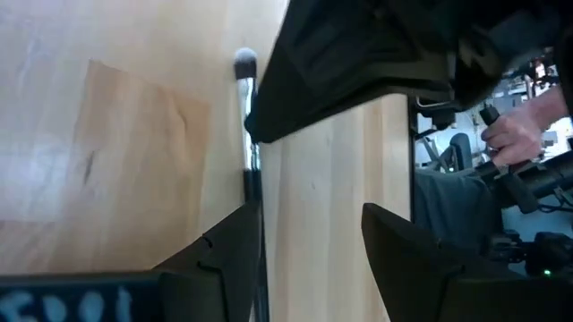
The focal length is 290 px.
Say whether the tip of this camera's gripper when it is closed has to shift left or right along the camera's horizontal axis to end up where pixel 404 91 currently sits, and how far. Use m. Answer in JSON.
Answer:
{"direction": "right", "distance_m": 0.031}

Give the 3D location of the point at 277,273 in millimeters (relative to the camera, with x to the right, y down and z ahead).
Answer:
(-5, 53, 140)

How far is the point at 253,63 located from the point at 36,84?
8.4 cm

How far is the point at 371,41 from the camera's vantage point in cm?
8.1

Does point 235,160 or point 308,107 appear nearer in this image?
point 308,107

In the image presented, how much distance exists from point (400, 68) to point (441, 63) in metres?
0.011

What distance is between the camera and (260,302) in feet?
0.426

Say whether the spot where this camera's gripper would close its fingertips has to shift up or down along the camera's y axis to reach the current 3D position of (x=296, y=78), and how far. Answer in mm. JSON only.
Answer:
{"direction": "up", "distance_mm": 48}

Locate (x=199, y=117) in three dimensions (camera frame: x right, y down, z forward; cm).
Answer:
(-3.5, -1.8, 11.3)

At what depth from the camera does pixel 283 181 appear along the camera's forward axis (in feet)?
0.485

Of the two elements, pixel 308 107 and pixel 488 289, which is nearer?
pixel 488 289

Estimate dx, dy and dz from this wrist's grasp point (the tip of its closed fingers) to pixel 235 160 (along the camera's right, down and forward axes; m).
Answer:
(-0.033, -0.020, 0.016)

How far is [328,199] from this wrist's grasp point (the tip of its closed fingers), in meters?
0.070

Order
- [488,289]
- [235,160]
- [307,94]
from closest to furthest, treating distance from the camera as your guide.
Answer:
[488,289], [307,94], [235,160]

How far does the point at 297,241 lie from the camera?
0.502ft

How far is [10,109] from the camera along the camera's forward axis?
0.072m

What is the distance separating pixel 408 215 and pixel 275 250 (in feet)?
0.626

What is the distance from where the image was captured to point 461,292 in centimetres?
5.5

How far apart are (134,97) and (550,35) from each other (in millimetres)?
130

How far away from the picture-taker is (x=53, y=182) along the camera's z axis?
0.077 metres

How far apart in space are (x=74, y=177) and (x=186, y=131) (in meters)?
0.039

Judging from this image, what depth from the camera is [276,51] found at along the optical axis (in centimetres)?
10.1

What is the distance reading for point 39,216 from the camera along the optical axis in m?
0.075

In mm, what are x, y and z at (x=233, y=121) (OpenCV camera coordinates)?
(-24, -18, 126)

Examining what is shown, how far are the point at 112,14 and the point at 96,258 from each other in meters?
0.076

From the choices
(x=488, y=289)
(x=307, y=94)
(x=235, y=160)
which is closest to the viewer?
(x=488, y=289)

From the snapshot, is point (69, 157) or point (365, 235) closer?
point (69, 157)
